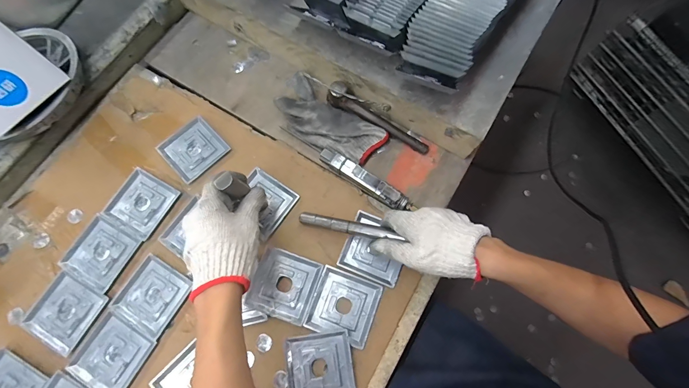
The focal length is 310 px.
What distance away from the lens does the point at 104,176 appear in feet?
1.65

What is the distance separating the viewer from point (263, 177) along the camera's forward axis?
498 mm

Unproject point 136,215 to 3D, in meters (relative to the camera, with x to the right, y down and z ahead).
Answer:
(-0.328, 0.034, 0.484)

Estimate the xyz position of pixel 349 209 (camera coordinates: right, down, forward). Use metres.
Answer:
(0.008, 0.025, 0.483)

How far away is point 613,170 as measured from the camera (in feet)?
3.71

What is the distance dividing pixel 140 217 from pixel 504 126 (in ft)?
4.36

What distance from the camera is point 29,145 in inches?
19.53

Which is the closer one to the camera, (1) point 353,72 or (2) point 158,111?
(1) point 353,72

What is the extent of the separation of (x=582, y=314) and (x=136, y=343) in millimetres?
567

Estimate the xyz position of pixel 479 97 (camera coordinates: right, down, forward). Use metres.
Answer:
(0.202, -0.143, 0.458)

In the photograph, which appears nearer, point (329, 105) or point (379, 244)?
point (379, 244)

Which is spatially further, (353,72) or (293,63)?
(293,63)

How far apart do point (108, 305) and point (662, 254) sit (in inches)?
63.26

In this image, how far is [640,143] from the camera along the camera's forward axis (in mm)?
1054

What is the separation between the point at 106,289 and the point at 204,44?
45.2cm

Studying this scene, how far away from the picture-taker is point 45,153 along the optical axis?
1.683 feet

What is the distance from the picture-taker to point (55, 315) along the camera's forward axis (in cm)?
44.1

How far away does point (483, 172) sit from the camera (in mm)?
1226

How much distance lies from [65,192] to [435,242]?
1.891 ft

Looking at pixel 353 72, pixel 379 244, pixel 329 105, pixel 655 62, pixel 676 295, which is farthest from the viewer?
pixel 676 295

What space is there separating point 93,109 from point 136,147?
11.4 cm

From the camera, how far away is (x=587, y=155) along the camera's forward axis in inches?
45.89

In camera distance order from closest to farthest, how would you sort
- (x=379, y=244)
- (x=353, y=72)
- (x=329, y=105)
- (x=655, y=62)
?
(x=379, y=244)
(x=353, y=72)
(x=329, y=105)
(x=655, y=62)
